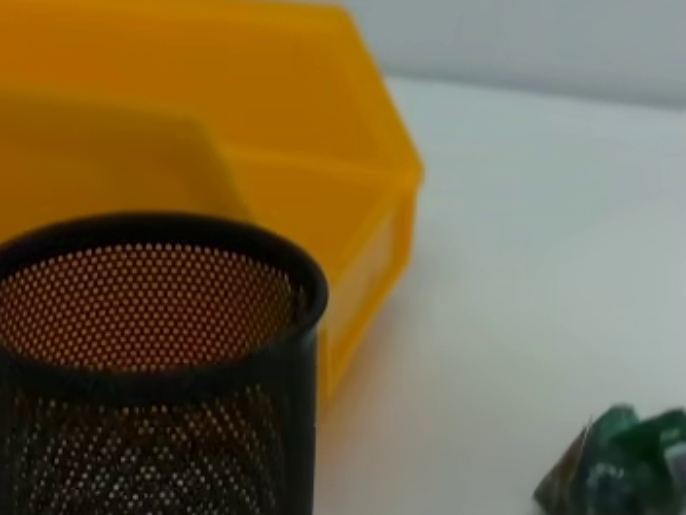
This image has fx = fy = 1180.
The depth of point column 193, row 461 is 24 centimeters.
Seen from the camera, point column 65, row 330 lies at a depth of 30 centimeters.
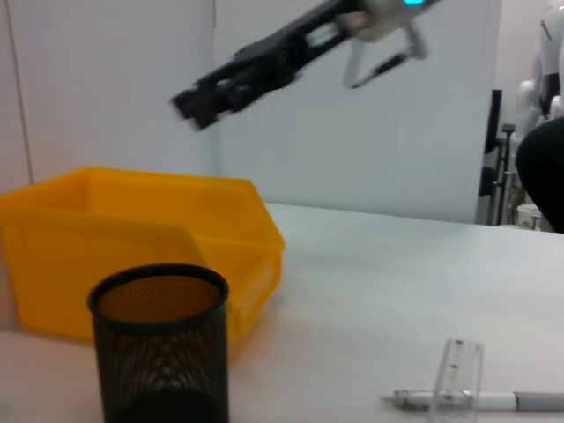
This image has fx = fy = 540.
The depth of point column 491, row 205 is 257 centimeters.
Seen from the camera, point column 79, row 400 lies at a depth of 39 centimeters.
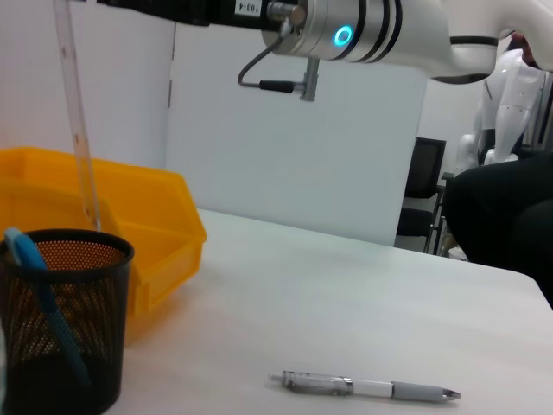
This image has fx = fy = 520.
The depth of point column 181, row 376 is 40 centimeters.
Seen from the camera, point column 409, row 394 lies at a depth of 41 centimeters.
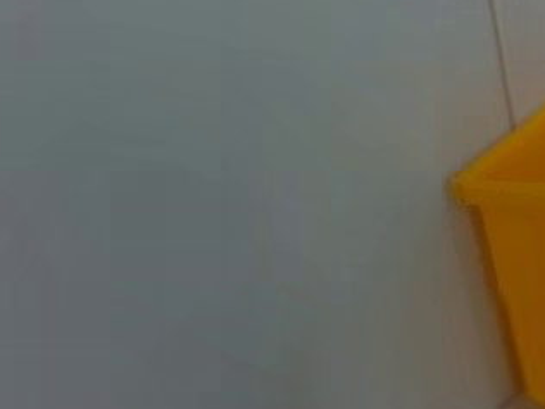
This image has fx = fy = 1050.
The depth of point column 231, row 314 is 37 centimeters.
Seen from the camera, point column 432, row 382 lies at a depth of 47 centimeters.
